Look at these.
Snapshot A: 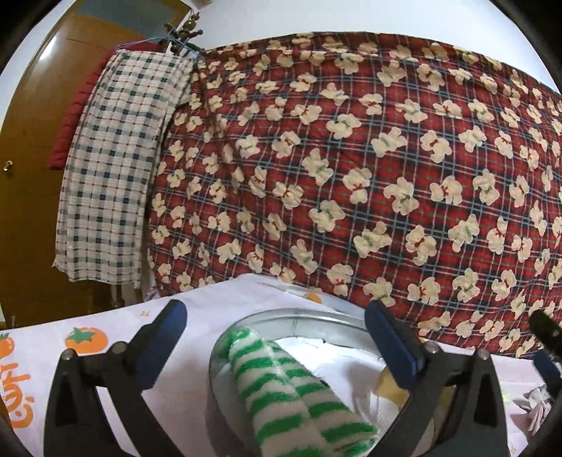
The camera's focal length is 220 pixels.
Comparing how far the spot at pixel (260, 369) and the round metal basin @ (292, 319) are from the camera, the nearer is the spot at pixel (260, 369).
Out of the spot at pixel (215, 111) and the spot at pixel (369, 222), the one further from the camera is the spot at pixel (215, 111).
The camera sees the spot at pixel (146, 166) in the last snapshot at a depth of twenty-six inches.
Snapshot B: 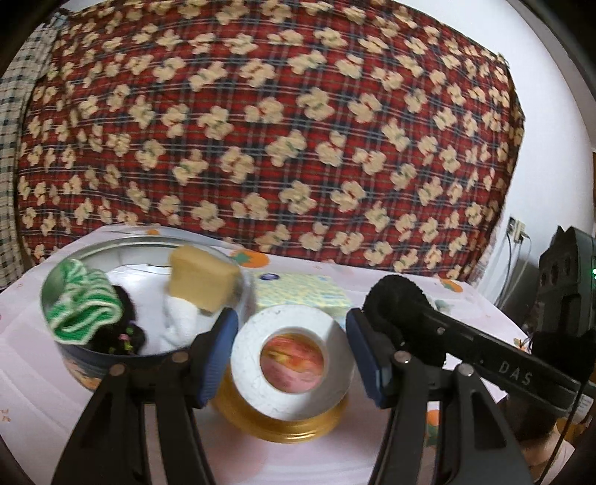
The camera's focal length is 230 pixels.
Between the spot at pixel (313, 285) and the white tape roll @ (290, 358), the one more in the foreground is the white tape roll @ (290, 358).
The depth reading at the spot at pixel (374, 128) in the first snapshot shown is fifteen inches.
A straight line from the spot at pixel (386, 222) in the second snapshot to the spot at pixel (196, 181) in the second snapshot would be eighteen inches long.
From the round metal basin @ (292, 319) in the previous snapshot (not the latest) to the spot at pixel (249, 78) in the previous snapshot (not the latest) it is twenty-seven inches.
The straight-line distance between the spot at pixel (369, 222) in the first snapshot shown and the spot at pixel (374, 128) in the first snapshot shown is eight inches.
